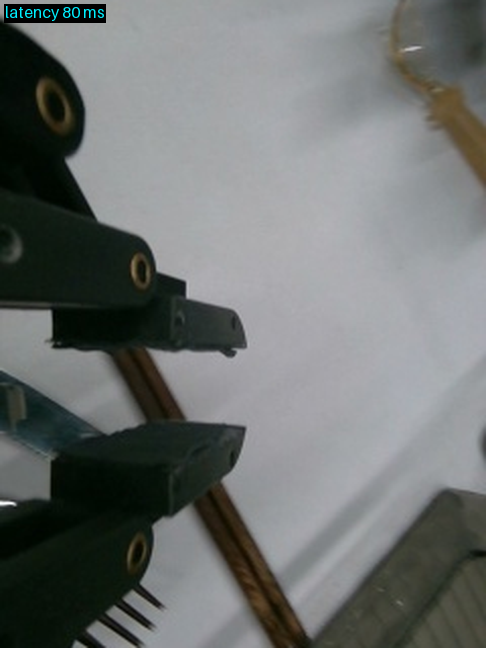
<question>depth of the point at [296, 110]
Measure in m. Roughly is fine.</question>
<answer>Its depth is about 0.20 m.</answer>
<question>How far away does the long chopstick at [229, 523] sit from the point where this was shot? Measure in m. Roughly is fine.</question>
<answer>0.15 m.</answer>
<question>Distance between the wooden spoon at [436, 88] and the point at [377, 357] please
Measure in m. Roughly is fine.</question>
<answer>Close to 0.15 m.</answer>
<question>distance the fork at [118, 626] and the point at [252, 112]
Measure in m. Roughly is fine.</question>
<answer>Just about 0.20 m.</answer>
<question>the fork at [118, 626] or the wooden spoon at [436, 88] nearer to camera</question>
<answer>The closer one is the fork.</answer>
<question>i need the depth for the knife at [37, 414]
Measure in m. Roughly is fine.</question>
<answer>Estimated at 0.13 m.</answer>
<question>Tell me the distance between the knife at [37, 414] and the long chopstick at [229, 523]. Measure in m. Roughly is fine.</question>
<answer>approx 0.07 m</answer>
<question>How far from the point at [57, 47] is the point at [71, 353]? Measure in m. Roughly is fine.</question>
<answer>0.10 m or so.</answer>
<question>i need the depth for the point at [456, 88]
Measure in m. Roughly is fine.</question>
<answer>I'd estimate 0.23 m.</answer>
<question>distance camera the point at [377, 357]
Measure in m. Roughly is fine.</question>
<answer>0.20 m, roughly.</answer>
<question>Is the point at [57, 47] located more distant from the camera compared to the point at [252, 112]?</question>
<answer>No</answer>
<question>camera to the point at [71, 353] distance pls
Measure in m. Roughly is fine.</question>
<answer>0.14 m from the camera.</answer>
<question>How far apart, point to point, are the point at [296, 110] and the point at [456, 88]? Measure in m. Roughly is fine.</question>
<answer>About 0.10 m, straight-line.</answer>
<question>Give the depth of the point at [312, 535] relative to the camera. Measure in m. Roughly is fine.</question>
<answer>About 0.17 m.</answer>
